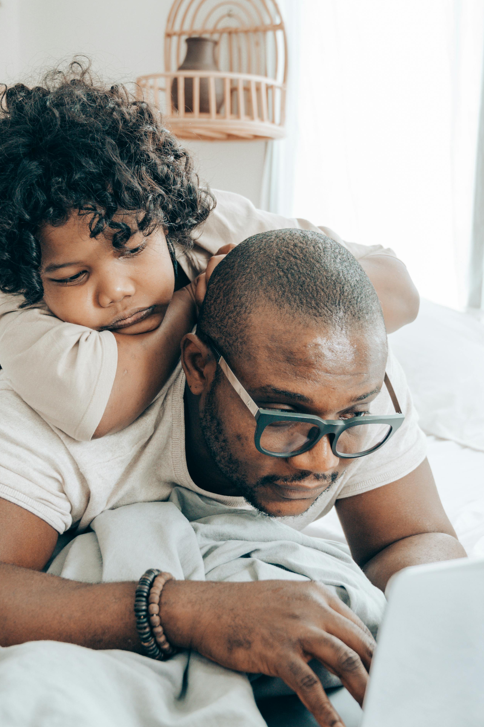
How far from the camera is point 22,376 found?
3.20 ft

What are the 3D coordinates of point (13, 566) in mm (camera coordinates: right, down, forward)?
(-250, 221, 884)

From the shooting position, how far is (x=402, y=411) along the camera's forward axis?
1.20 metres

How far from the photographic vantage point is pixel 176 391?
1120 millimetres

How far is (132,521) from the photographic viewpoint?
38.3 inches

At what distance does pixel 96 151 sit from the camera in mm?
1055

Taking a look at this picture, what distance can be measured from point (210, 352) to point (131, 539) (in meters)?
0.26

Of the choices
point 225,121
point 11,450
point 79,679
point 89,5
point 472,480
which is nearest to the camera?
point 79,679

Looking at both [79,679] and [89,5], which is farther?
[89,5]

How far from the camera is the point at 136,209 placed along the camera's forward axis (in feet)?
3.47

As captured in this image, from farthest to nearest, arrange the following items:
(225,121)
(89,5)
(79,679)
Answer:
(89,5) → (225,121) → (79,679)

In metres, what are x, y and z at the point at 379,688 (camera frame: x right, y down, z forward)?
(0.09, 0.20, 0.52)

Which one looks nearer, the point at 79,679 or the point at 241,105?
the point at 79,679

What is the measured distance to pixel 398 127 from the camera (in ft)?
9.87

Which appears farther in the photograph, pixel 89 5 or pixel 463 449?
pixel 89 5

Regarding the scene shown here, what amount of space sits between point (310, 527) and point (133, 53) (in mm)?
2995

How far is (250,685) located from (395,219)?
2502 millimetres

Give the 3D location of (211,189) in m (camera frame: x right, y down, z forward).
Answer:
(-0.05, -0.30, 1.39)

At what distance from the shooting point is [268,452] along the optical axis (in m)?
0.94

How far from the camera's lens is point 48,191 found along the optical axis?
1.04 meters

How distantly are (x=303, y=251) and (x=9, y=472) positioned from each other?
444mm

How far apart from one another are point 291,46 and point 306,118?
0.31 meters

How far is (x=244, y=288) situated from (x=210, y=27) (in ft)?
9.43
